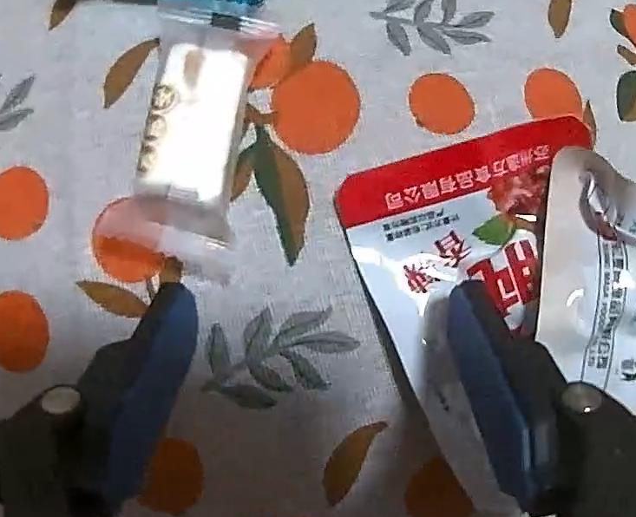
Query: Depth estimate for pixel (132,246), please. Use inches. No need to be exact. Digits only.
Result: 5
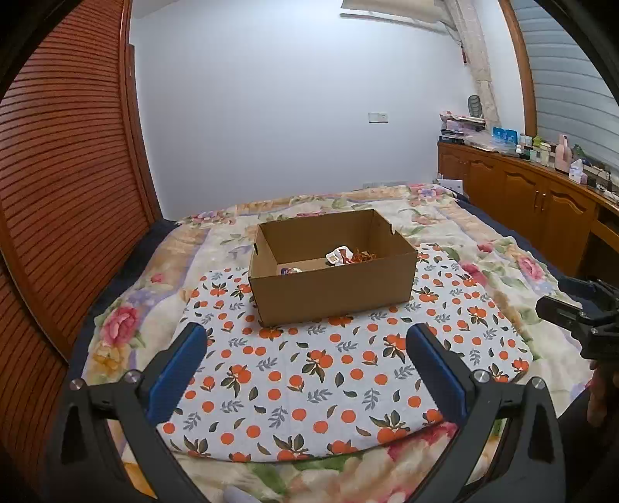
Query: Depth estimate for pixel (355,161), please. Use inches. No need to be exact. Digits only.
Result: 73
